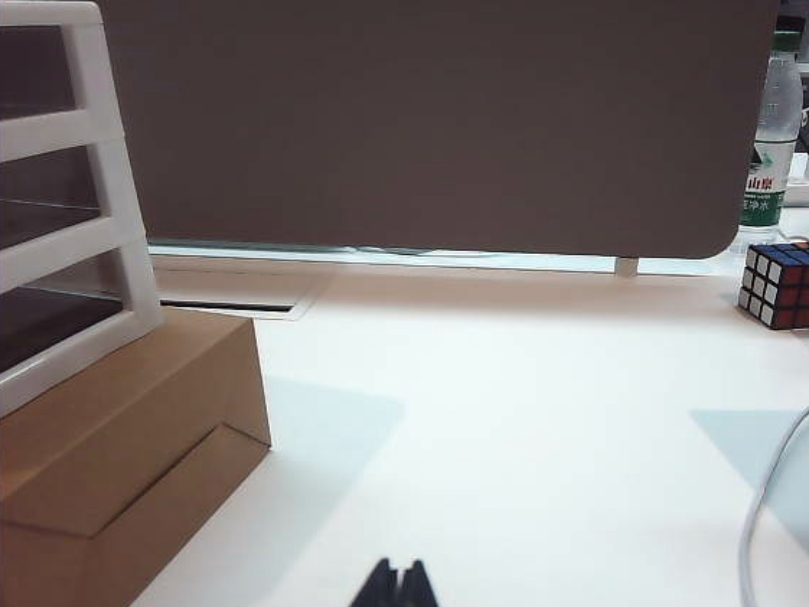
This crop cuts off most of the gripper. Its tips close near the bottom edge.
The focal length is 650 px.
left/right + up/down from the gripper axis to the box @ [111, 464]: 144 millimetres to the left, 113 millimetres down
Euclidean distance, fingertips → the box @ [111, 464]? ~233 millimetres
